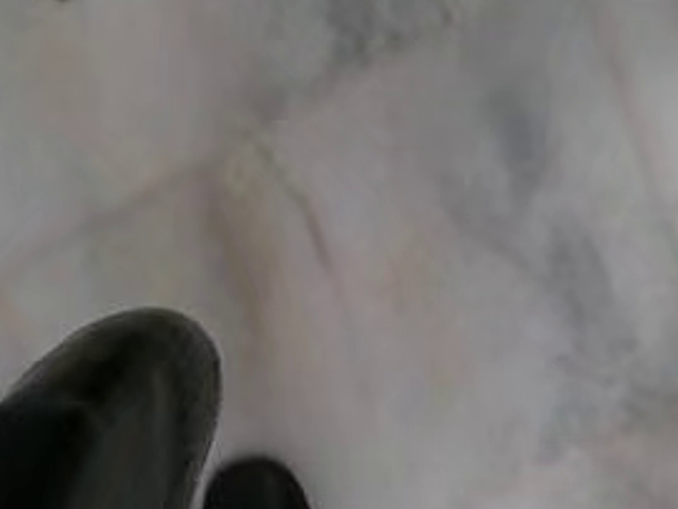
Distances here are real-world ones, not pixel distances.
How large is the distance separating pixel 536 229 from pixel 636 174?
2.86 inches

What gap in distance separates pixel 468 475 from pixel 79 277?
0.920 feet

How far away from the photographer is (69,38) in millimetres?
678

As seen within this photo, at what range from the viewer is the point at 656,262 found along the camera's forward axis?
0.633 m

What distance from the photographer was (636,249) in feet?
2.083

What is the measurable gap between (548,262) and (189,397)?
22.13 inches

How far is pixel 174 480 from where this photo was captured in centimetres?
8.9

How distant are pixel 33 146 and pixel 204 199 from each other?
118 mm

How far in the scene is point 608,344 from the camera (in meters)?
0.631

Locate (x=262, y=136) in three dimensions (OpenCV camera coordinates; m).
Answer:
(-0.049, -0.075, 0.661)

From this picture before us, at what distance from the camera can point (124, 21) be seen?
675mm

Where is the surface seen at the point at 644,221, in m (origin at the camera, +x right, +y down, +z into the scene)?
(0.193, -0.020, 0.636)

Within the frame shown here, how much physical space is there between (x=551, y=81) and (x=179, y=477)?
59.2 cm

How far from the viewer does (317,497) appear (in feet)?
2.094

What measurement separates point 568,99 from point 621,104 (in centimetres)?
3.4

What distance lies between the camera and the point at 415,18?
65.9cm

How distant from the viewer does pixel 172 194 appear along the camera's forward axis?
664 millimetres

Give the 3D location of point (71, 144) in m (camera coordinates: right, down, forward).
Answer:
(-0.173, -0.071, 0.673)
